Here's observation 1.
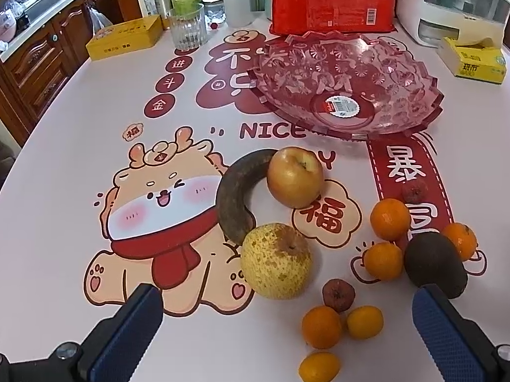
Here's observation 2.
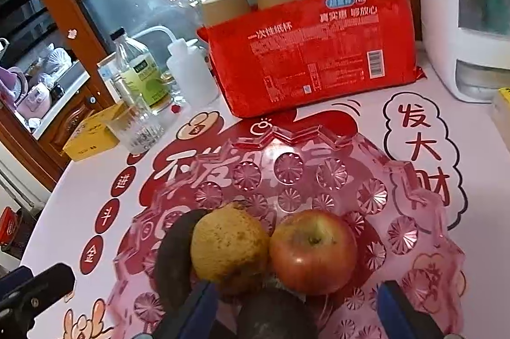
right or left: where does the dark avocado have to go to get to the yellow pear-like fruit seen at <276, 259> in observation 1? left
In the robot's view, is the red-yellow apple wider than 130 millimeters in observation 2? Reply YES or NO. NO
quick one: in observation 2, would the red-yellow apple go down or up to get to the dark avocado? down
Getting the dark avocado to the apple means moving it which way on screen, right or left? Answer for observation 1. left
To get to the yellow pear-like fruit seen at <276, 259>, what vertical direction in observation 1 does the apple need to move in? down
